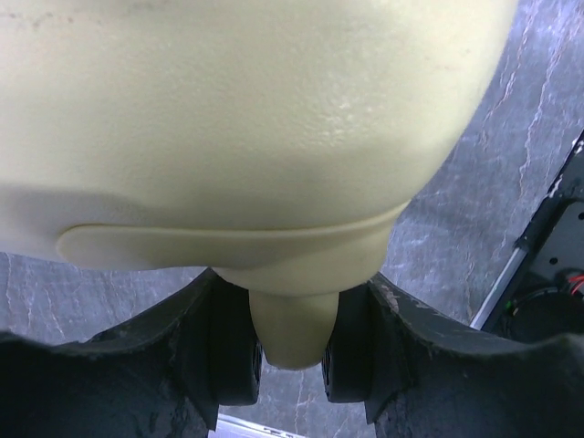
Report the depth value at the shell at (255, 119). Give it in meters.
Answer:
0.058m
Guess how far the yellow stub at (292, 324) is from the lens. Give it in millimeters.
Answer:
98mm
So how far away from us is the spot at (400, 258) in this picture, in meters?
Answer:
0.301m
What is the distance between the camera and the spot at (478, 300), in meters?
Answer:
0.310m
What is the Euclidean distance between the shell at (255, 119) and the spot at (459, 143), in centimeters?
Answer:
24.6cm
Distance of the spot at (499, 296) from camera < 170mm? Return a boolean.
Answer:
False
